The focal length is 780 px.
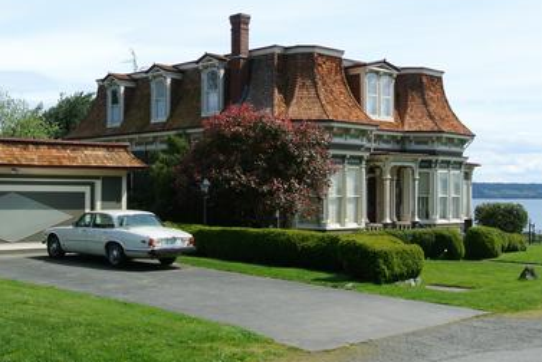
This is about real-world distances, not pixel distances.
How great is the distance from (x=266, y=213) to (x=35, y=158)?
7933 mm

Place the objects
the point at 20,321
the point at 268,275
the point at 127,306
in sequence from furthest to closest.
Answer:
the point at 268,275
the point at 127,306
the point at 20,321

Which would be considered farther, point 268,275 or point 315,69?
point 315,69

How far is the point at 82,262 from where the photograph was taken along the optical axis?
2202cm

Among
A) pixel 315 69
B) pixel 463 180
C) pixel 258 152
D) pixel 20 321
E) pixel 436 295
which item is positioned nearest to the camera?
pixel 20 321

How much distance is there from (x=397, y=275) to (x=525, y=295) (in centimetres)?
308

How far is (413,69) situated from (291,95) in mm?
8361

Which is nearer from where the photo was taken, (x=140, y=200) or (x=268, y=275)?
(x=268, y=275)

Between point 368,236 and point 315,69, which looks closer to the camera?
point 368,236

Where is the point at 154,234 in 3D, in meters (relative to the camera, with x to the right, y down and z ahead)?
(-3.09, 1.43, 20.60)

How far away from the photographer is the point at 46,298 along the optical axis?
1476cm

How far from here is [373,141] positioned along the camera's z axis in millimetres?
33854

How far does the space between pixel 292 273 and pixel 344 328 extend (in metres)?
7.27

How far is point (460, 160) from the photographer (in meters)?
38.2

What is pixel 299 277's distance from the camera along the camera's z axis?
65.7ft

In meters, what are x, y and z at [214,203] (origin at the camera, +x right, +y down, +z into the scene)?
(-1.95, 0.77, 27.16)

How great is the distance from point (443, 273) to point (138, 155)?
17.0m

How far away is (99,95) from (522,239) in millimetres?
21785

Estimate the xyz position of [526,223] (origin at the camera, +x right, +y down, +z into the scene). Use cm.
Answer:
(1478, 245, 4647)

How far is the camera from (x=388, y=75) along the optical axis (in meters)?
35.6

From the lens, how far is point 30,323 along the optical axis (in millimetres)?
11816

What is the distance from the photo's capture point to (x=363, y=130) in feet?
106

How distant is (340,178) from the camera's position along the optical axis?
31.8 m
